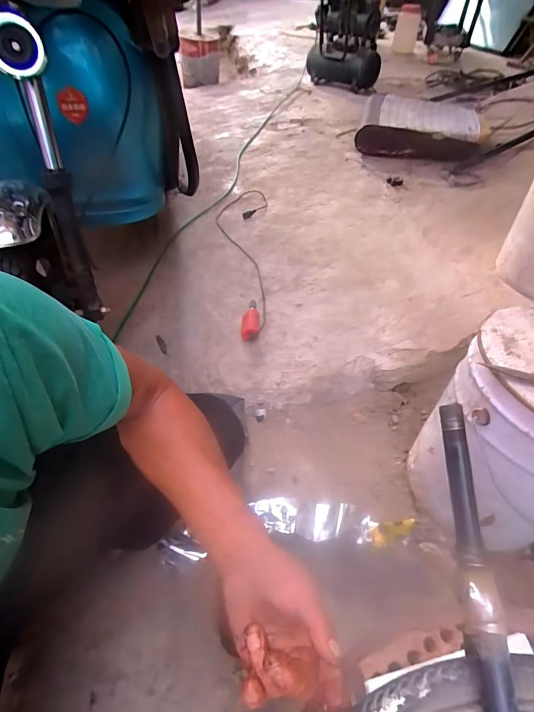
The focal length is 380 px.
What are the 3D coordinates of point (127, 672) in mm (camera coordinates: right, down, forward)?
(-221, 500, 603)

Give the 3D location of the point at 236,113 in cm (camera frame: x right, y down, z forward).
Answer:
(-18.2, -145.2, 228.5)

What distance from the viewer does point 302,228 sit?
137.1 cm

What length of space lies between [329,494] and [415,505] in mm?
183

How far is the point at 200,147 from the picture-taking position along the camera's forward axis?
199.6 centimetres

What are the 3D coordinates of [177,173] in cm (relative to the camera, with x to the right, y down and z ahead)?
(-26.6, -54.5, 114.1)

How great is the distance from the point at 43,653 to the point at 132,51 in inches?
46.88

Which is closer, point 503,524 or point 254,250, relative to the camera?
point 503,524

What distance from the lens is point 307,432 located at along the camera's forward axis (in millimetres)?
916

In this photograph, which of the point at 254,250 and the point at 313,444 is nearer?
the point at 313,444

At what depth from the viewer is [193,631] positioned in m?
0.637

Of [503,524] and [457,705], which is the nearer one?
[457,705]

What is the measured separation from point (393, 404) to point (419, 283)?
37.6 centimetres

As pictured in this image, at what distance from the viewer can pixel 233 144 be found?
6.329 feet

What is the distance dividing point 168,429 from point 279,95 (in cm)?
265.5

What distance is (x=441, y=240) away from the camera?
4.089ft

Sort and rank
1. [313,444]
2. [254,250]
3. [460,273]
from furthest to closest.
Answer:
1. [254,250]
2. [460,273]
3. [313,444]

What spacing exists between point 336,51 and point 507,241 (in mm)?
1965

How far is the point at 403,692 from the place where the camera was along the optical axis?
389mm

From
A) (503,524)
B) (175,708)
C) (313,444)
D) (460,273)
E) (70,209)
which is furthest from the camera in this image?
(460,273)

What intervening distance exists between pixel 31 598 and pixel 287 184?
1578 mm

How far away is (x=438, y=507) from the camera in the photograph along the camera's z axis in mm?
739

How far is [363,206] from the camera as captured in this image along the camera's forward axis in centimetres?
143.5
